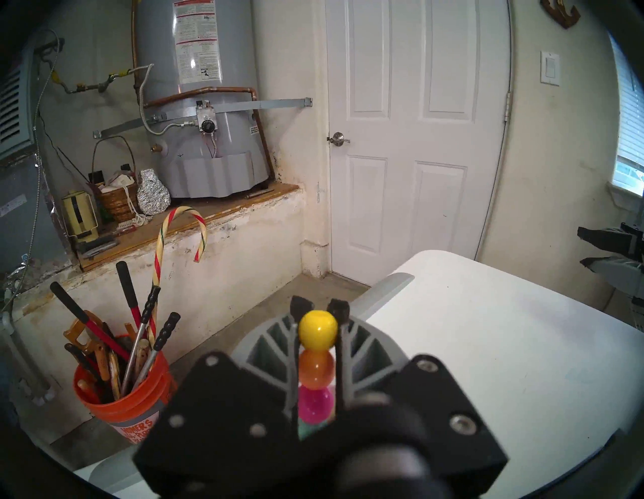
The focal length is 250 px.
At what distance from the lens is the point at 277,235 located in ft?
4.624

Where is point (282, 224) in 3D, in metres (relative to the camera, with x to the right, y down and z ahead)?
(-0.219, -0.141, 1.412)

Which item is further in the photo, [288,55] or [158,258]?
[288,55]

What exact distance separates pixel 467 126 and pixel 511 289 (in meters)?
0.823

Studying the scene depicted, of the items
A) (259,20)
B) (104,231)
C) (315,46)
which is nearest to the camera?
(104,231)

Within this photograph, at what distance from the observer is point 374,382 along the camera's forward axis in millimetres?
72

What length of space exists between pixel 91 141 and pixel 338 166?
137.3 cm

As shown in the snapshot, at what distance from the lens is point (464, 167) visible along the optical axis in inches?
36.93

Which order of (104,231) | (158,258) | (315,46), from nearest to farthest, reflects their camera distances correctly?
(158,258), (104,231), (315,46)

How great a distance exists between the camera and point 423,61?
859 millimetres

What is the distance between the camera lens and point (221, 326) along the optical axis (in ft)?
4.143

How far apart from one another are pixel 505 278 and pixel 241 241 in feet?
3.615

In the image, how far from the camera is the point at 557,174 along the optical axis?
2.310ft

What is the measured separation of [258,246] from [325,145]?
0.648 meters

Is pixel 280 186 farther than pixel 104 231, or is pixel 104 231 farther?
pixel 280 186

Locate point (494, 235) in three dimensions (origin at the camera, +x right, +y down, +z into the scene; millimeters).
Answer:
(711, -56, 937)

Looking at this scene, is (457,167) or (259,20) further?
(259,20)

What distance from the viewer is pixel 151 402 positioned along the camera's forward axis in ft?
2.089

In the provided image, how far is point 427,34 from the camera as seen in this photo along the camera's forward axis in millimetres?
799

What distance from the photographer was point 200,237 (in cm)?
102.0

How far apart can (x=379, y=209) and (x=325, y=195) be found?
0.325 m

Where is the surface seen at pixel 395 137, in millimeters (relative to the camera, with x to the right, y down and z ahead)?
(338, -497, 1063)

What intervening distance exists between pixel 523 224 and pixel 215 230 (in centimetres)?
127.3
